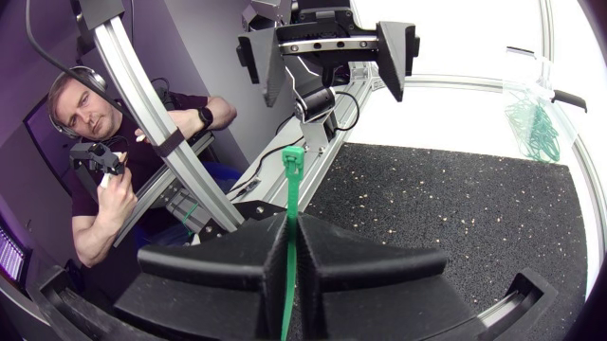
How far away from the viewer does pixel 211,200 sit? [millimeters] Reply in plain English. I'd estimate 252 millimetres.
What distance is pixel 123,187 from the camera at? [millimeters] Reply in plain English. Pixel 123,187 sits about 355 millimetres away.
I'd like to know the distance between pixel 211,200 and pixel 458,77. [millimeters] Reply in plain English. Around 762 millimetres.
Work out how far pixel 344,173 is from pixel 464,196. [millimeters] Reply in plain English. About 236 millimetres, straight-line.
Pixel 344,173 is it farther from camera than pixel 246,82? no
Estimate the camera's range to pixel 458,77. [millimeters] Reply in plain English. It's 514 millimetres away.
I'd like to know the distance between pixel 123,187 and pixel 330,147. [millimeters] Reply in plain English. Best guess: 465 millimetres.
Distance of pixel 330,147 from the lens? [millimeters] Reply in plain English. The camera is 459 millimetres from pixel 330,147.
